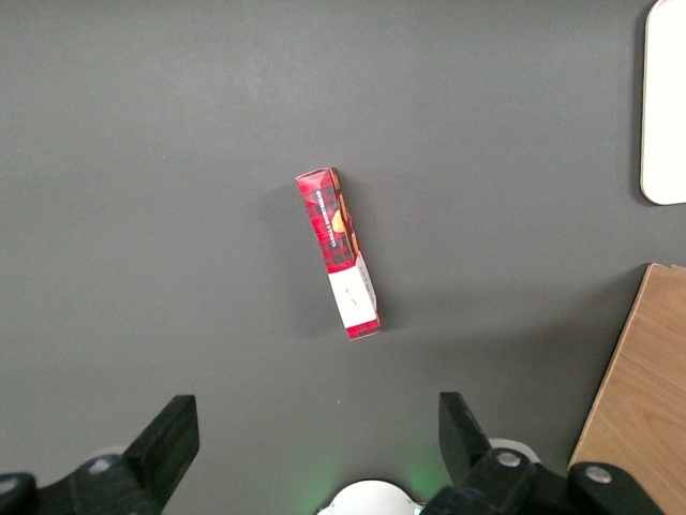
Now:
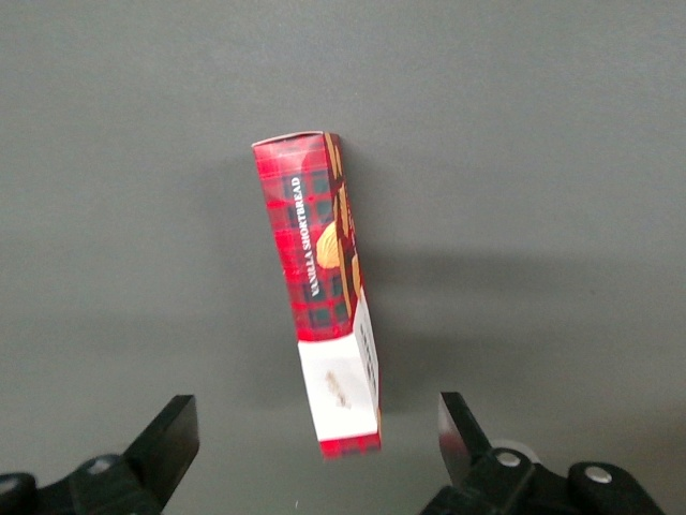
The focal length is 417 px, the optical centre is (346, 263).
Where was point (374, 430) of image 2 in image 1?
[374, 319]
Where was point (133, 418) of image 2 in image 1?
[231, 355]
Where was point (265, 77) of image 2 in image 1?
[291, 142]
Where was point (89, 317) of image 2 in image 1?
[201, 293]
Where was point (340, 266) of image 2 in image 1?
[344, 232]
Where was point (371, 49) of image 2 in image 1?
[347, 120]
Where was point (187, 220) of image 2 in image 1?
[254, 227]
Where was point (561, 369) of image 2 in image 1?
[486, 287]
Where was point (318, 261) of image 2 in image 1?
[334, 229]
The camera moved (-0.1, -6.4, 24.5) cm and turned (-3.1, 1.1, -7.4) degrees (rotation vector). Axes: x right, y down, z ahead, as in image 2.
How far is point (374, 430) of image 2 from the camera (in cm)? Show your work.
In image 1: (374, 319)
Lens distortion: small
Without the rotation = (374, 319) rotated by (3.1, -1.1, 7.4) degrees = (360, 299)
Disparity in y = 299 - 430 = -131 px
Pixels from centre = 299 - 263 = 36 px
Depth = (focal length * move down - pixels from centre * move ahead) / disparity = (417 * (-6.4) - 36 * 24.5) / (-131) = (-2668.8 - 882) / (-131) = -3550.8 / (-131) = 27.1 cm
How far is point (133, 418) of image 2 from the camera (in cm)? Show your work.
In image 1: (231, 355)
Lens distortion: small
Without the rotation = (231, 355) rotated by (3.1, -1.1, 7.4) degrees = (214, 316)
Disparity in y = 316 - 418 = -102 px
Pixels from centre = 316 - 263 = 53 px
Depth = (focal length * move down - pixels from centre * move ahead) / disparity = (417 * (-6.4) - 53 * 24.5) / (-102) = (-2668.8 - 1298.5) / (-102) = -3967.3 / (-102) = 38.9 cm
